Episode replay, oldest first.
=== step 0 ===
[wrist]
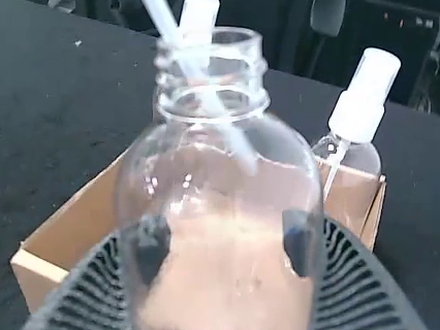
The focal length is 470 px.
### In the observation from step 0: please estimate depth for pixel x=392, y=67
192 mm

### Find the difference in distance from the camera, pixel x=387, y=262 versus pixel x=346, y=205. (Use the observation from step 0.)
60 mm

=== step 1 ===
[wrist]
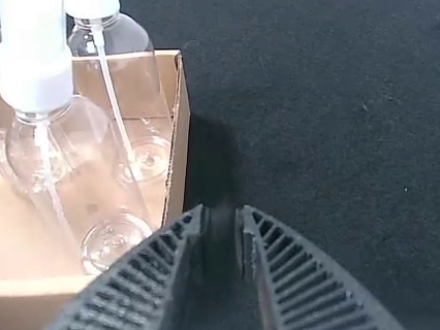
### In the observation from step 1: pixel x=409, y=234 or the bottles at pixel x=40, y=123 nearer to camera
the bottles at pixel x=40, y=123

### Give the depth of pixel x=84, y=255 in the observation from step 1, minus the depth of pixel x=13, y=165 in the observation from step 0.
-95 mm

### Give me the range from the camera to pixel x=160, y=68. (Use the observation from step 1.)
263 mm

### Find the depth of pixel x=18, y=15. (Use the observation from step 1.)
141 mm

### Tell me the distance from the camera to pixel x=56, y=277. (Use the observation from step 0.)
204 mm

